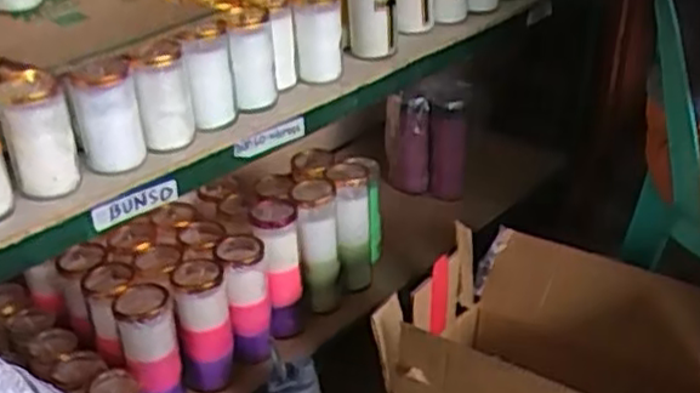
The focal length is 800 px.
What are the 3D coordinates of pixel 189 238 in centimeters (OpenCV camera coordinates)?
(-24.8, 6.5, 124.5)

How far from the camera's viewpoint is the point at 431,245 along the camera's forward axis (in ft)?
4.789

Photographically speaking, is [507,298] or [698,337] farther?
[507,298]

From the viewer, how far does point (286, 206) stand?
1.256 meters

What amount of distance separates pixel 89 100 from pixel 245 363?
515 mm

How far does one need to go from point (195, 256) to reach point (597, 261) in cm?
62.5

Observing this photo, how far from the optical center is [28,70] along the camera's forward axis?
85.6 cm

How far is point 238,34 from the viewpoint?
101.7 centimetres

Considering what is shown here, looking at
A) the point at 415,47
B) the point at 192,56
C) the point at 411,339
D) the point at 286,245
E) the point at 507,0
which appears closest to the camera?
the point at 192,56

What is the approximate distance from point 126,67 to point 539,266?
735 millimetres

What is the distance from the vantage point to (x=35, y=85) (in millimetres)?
854

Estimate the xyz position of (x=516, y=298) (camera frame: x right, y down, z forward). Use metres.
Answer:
(0.266, 0.164, 1.288)

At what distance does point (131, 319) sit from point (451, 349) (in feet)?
1.363

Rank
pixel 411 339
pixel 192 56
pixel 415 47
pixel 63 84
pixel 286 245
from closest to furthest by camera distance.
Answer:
1. pixel 63 84
2. pixel 192 56
3. pixel 411 339
4. pixel 286 245
5. pixel 415 47

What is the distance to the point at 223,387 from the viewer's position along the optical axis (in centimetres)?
117.0

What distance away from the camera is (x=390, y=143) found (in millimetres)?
1719

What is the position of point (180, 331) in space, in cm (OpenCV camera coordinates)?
(-23.8, 19.0, 112.7)

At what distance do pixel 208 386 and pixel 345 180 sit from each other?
40.2 centimetres

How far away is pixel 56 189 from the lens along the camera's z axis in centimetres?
85.3

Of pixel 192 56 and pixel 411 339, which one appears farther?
pixel 411 339

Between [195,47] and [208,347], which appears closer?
[195,47]

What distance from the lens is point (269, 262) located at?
120.7 cm

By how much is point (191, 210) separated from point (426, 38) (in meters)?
0.487
